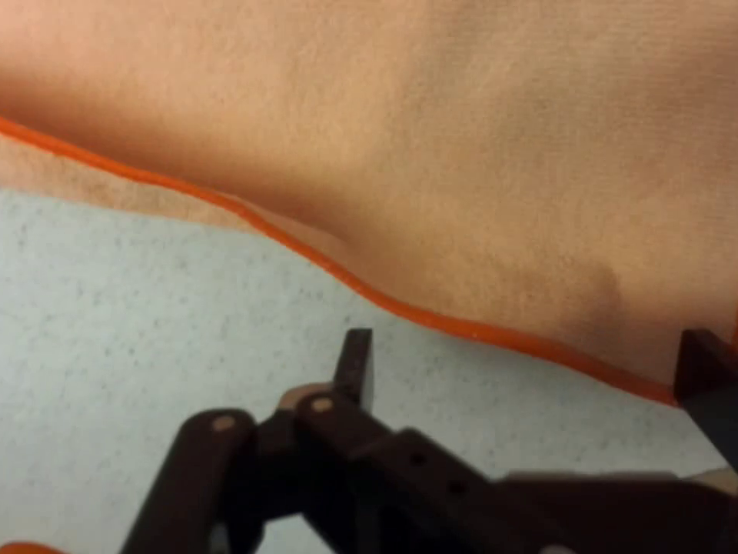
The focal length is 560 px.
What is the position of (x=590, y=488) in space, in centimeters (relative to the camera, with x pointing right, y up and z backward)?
(3.7, -3.5, -9.1)

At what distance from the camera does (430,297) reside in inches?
7.65

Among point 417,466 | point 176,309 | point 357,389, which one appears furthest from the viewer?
point 176,309

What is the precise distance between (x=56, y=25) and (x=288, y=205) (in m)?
0.082

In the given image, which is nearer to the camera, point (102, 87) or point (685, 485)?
point (685, 485)

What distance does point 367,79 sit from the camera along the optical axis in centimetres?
16.2

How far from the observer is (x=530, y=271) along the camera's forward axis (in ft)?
0.601

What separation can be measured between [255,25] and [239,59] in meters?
0.011

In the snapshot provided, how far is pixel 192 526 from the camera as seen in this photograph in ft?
0.280

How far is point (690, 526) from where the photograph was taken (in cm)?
8.1

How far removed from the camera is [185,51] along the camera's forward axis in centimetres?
16.7

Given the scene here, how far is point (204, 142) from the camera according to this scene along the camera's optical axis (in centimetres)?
18.0

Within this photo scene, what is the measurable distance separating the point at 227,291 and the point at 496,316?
97 mm

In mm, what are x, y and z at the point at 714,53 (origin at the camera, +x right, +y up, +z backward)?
(92, 59, -143)

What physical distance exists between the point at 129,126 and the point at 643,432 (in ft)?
0.686

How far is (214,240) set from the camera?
0.647 feet

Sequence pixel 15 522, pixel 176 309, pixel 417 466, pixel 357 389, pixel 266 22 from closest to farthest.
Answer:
1. pixel 417 466
2. pixel 357 389
3. pixel 266 22
4. pixel 176 309
5. pixel 15 522

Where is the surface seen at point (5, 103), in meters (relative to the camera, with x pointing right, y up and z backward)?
(-0.112, 0.054, -0.184)

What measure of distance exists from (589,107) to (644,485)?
10.6 cm

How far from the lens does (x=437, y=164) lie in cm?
17.1

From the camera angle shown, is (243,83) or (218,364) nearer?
(243,83)

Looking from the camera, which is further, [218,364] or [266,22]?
[218,364]

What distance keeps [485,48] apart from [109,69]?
110 mm
